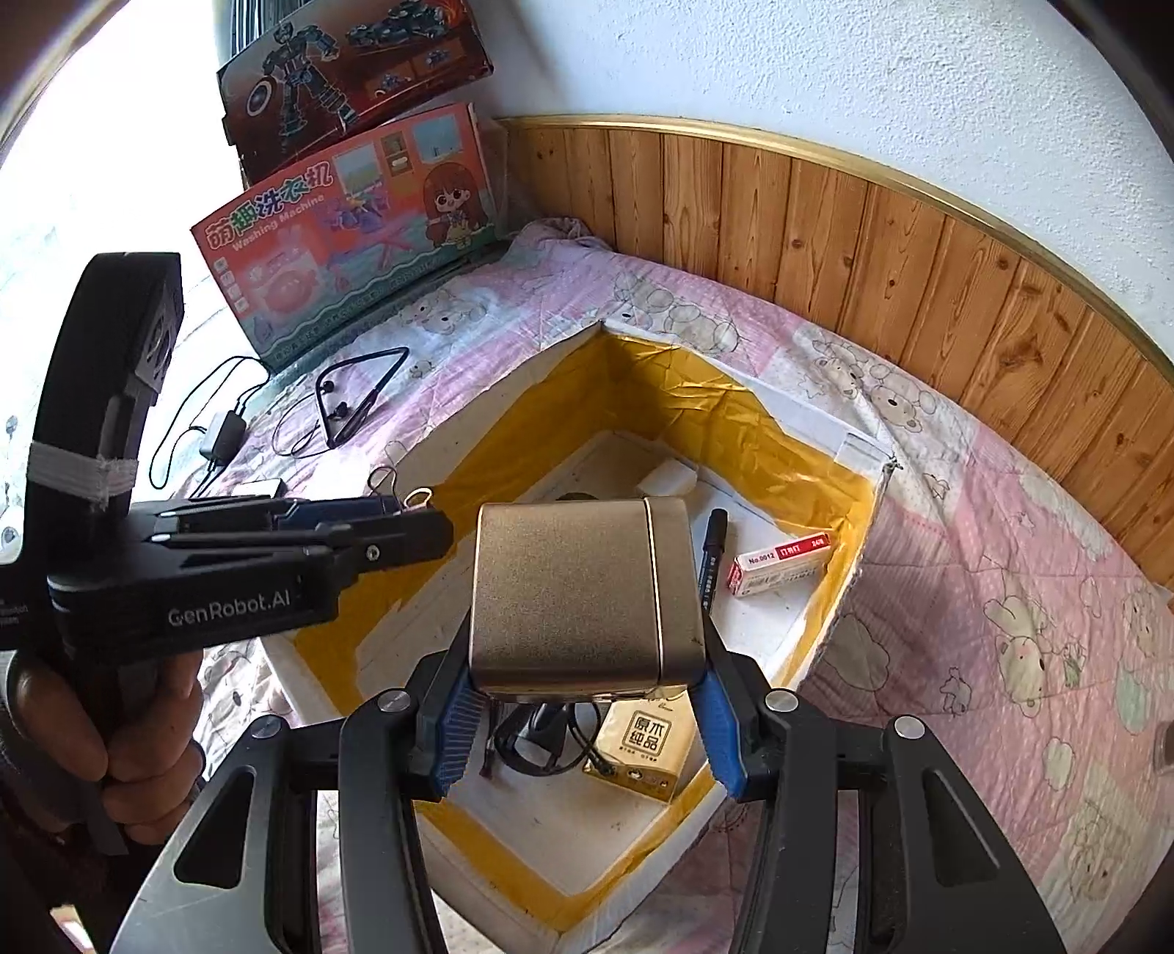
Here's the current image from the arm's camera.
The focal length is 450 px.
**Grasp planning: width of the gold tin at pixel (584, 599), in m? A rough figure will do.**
~0.05 m

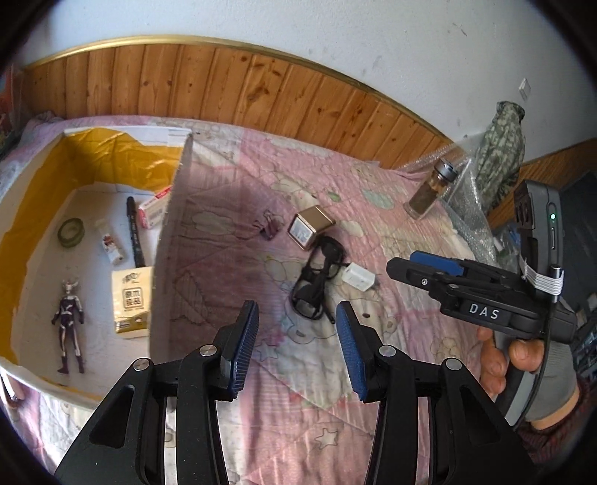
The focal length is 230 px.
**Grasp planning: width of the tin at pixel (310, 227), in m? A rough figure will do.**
~0.04 m

